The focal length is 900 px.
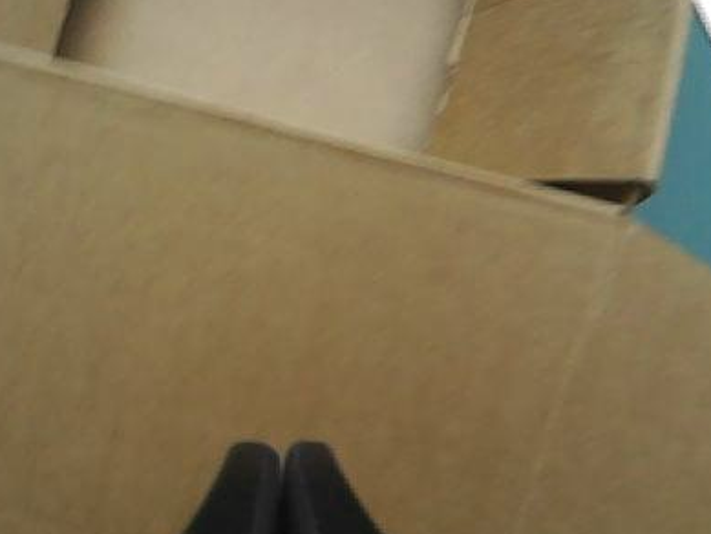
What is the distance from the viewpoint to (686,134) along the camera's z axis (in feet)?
1.262

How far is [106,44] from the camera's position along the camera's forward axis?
0.379 m

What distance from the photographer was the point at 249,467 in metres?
0.108

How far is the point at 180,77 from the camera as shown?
377 mm
